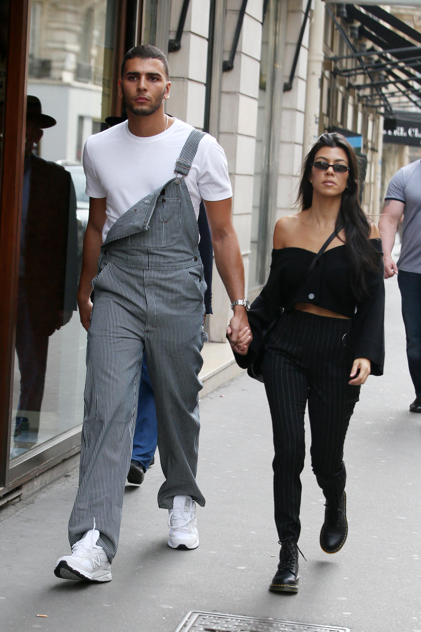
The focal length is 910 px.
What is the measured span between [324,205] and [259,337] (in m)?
0.61

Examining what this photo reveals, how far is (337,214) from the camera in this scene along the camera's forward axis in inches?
151

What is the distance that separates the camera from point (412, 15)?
38.8m

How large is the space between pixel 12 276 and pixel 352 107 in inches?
826

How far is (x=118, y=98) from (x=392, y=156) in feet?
164

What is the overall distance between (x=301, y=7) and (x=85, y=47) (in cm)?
745

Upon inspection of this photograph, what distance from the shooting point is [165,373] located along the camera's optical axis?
3.87 m

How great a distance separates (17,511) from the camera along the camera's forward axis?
440cm

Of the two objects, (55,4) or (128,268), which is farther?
(55,4)

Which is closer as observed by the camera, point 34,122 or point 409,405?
point 34,122

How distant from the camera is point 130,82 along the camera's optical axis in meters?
3.80

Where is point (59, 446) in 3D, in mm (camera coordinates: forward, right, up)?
(4953, -818, -705)

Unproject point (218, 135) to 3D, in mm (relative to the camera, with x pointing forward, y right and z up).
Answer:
(8703, 73, 1717)

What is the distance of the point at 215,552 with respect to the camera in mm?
4027

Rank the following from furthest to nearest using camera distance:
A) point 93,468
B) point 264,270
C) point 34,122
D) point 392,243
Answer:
point 264,270 > point 392,243 > point 34,122 > point 93,468

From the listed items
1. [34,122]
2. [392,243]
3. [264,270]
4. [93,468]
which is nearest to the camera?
[93,468]

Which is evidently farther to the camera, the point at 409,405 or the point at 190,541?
the point at 409,405

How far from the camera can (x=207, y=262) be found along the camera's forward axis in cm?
416

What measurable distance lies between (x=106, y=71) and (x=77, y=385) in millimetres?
1941

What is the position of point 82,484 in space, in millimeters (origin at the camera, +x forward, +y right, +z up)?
(3604, -506, -663)

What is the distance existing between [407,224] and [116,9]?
288cm

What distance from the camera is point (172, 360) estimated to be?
385cm

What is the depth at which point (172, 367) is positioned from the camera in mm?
3861
